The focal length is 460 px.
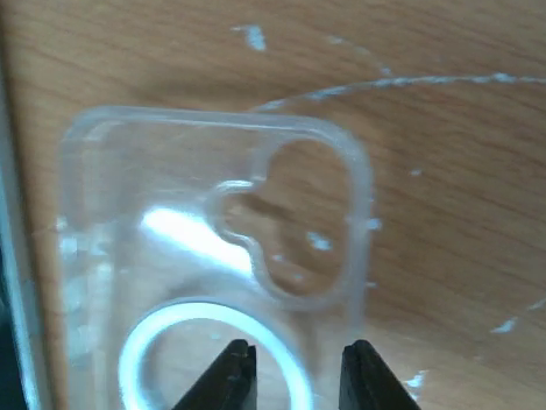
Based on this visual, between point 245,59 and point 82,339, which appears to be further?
point 82,339

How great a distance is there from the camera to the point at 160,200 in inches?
5.12

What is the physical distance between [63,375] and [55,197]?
5.6cm

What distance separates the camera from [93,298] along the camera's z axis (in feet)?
0.453

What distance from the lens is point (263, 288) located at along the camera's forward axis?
0.129m

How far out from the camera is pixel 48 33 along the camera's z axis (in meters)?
0.128

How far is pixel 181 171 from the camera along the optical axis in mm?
128

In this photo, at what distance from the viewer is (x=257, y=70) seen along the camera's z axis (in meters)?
0.120

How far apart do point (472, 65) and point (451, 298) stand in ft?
0.200

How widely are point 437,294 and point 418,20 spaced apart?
7.1cm

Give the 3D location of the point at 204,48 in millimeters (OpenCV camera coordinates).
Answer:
(-18, -42, 122)

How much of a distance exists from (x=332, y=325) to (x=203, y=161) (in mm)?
58

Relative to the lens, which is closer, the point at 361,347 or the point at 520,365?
the point at 361,347

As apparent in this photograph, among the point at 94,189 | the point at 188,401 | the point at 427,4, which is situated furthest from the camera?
the point at 94,189

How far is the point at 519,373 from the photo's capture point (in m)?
0.120

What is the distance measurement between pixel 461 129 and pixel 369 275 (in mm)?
45

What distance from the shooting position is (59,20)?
0.127m

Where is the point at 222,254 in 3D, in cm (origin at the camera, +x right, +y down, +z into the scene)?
(-1.4, 1.4, 12.9)

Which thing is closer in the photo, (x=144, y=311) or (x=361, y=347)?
(x=361, y=347)

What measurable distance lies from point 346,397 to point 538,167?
0.247 feet

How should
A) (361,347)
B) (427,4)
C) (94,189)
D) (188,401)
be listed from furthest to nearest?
(94,189), (427,4), (361,347), (188,401)

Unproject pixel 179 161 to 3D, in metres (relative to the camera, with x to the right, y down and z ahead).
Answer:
(-0.026, -0.012, 0.127)

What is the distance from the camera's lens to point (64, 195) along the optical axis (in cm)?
13.5
